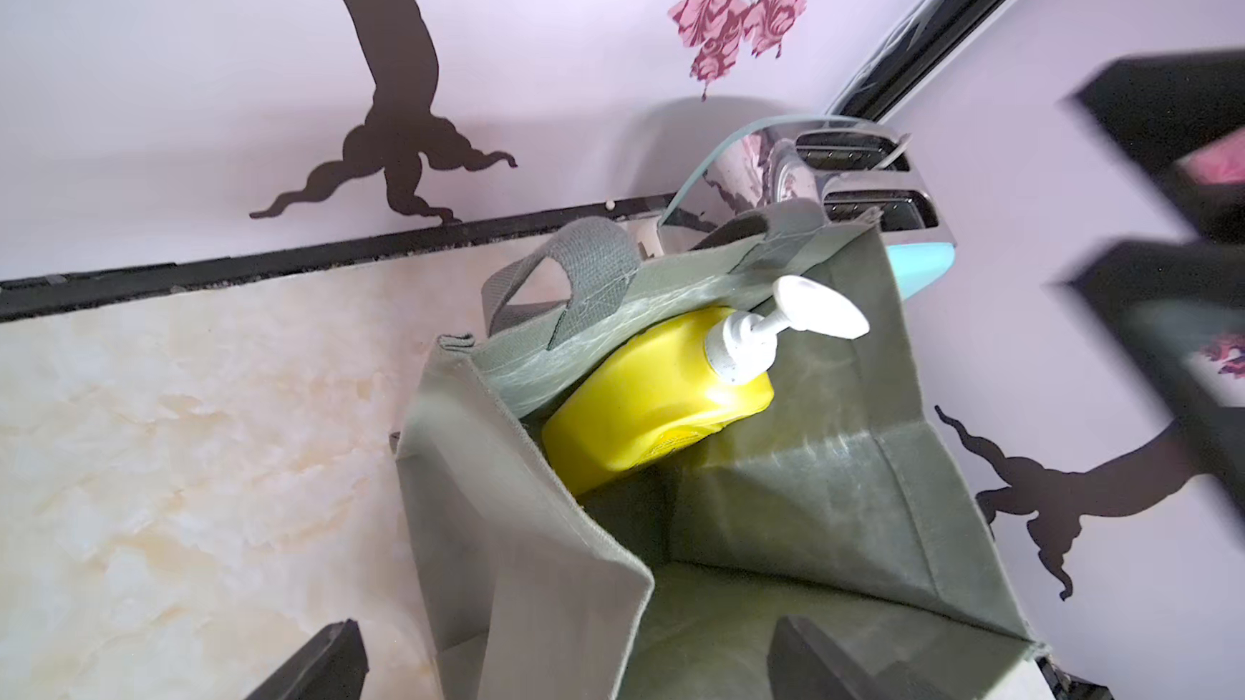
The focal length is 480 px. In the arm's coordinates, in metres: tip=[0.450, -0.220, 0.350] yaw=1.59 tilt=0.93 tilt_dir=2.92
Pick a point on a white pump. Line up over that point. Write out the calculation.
White pump: pixel (743, 347)
Going straight down, the gripper lands at: (437, 620)
Offset right in the image ≈ 0.132 m
Offset up in the image ≈ 0.129 m
Image right, in the arm's axes = (cos(yaw), sin(yaw)) = (cos(1.59), sin(1.59)) = (-0.019, 1.000)
Image up, in the arm's axes = (-sin(yaw), cos(yaw)) = (-1.000, -0.019)
Move = offset right × image right + offset up × image up = 0.132 × (-0.019, 1.000) + 0.129 × (-1.000, -0.019) = (-0.132, 0.130) m
New position = tip + move = (0.450, -0.220) + (-0.132, 0.130) = (0.318, -0.090) m
Length of the move = √((-0.132)² + 0.130²) = 0.185 m
Already lined up (within 0.02 m)? 0.185 ≥ 0.02, so no
